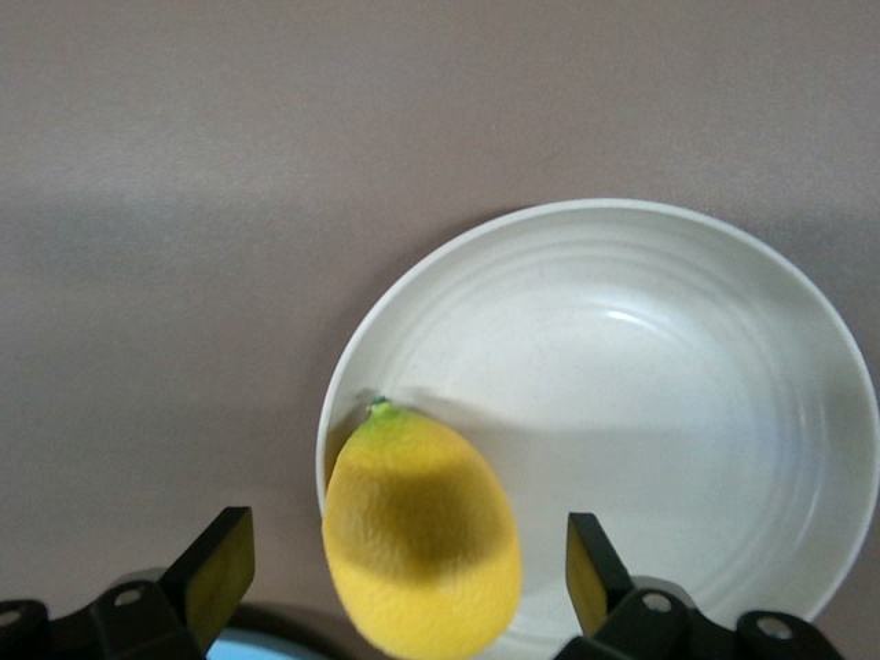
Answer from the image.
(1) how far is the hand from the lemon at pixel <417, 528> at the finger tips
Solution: 0.7 centimetres
